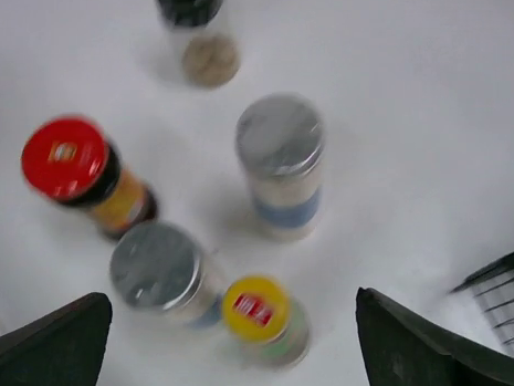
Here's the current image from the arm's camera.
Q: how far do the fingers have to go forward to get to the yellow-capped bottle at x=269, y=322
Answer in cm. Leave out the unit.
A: 3.5
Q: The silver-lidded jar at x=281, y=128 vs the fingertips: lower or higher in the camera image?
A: Higher.
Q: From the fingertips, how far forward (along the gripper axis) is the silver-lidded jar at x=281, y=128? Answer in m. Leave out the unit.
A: 0.153
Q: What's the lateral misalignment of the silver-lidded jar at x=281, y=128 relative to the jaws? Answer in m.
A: 0.027 to the right
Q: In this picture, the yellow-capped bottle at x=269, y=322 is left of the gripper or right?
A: right
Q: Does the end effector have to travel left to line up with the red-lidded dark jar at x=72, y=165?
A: Yes.
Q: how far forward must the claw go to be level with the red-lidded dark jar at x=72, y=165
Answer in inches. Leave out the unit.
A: 6.4
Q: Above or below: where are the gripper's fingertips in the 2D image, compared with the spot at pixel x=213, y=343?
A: Above.
